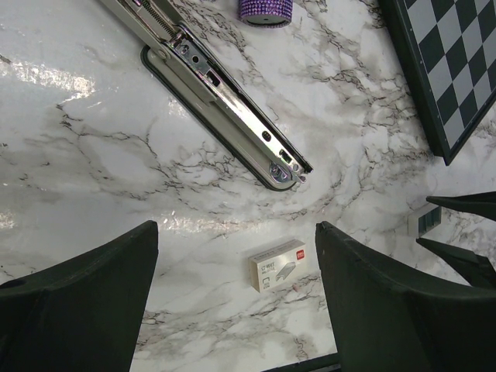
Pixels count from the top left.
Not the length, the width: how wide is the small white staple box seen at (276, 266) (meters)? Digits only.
0.034
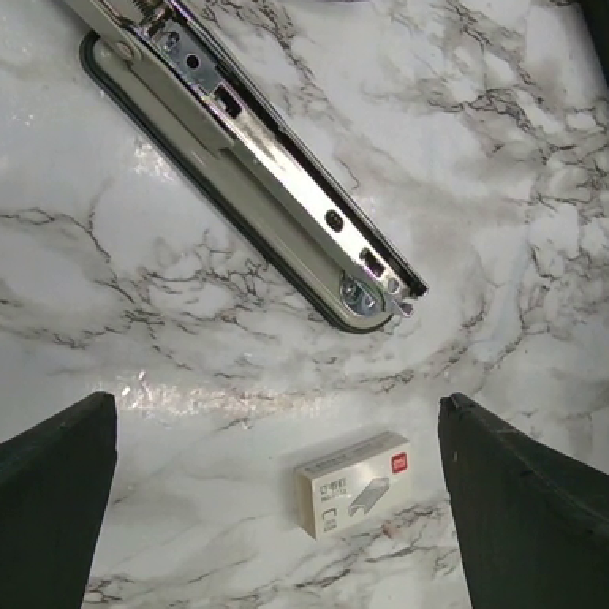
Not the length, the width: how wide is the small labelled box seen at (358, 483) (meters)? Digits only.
0.032
